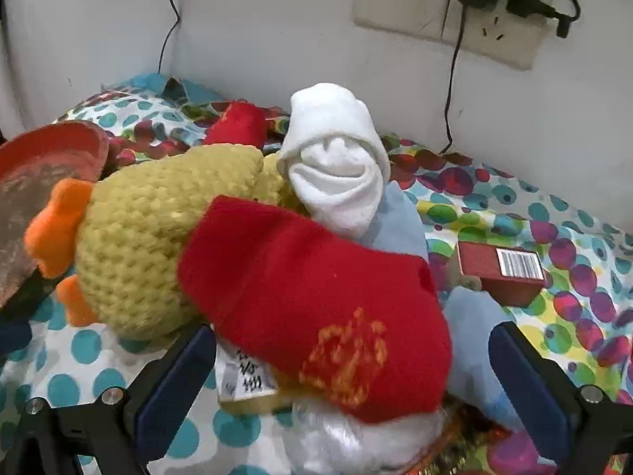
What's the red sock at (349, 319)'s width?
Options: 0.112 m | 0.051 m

0.051 m

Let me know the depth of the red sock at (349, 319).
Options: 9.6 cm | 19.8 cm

9.6 cm

